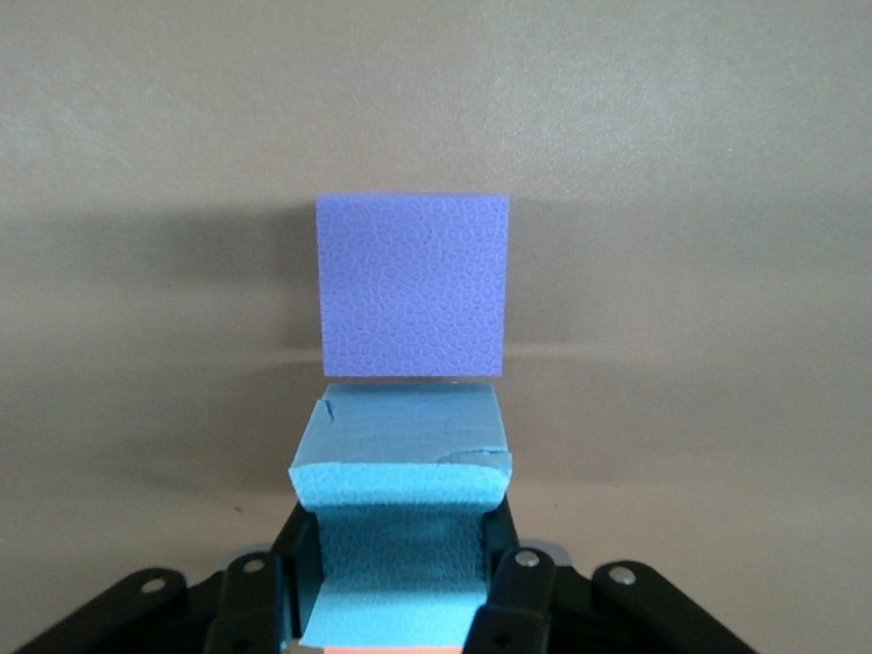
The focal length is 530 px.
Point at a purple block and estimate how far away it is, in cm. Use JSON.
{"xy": [413, 265], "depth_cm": 16.6}
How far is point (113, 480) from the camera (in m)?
0.252
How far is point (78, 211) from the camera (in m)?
0.218
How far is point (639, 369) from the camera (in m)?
0.240
